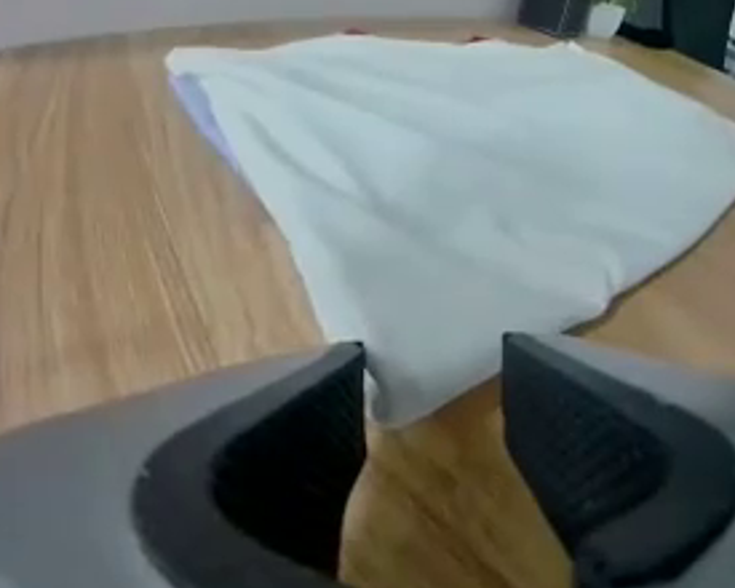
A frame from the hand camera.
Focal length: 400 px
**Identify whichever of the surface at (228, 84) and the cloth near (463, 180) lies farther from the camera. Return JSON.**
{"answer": "surface at (228, 84)"}

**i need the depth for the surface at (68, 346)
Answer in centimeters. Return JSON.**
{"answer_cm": 12.9}

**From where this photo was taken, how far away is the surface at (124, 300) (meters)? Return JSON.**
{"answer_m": 0.143}

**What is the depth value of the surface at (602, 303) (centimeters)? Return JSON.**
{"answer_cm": 15.2}

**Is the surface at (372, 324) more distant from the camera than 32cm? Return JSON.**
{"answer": false}

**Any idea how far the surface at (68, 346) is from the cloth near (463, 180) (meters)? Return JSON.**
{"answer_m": 0.180}

